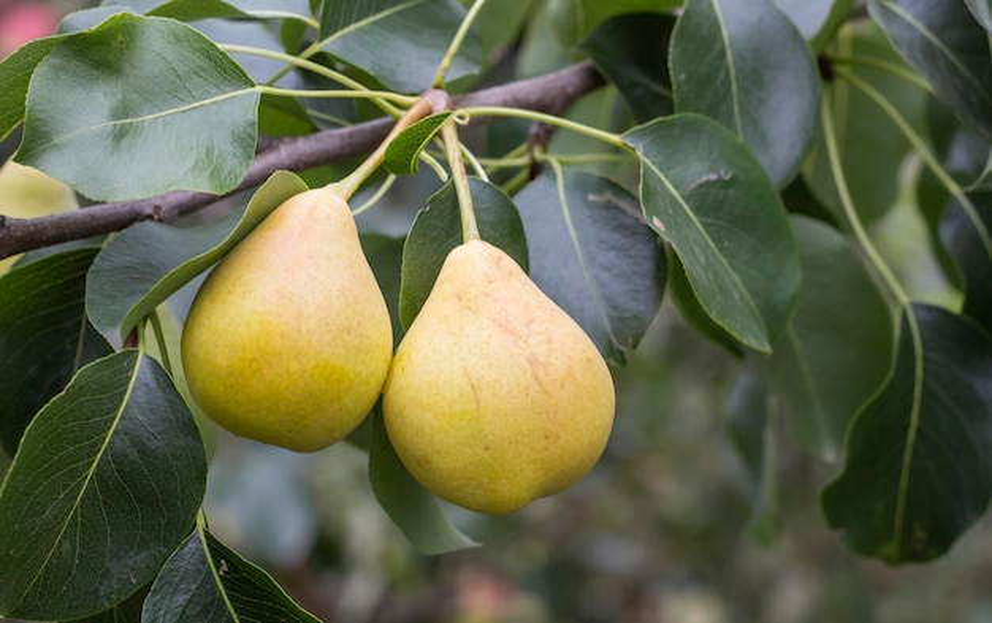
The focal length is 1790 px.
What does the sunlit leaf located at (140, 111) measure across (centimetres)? 5.0
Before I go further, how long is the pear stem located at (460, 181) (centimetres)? 3.6
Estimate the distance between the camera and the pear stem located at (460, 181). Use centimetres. 53.1
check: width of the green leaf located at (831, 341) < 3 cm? no
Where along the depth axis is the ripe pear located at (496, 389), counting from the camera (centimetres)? 48.5
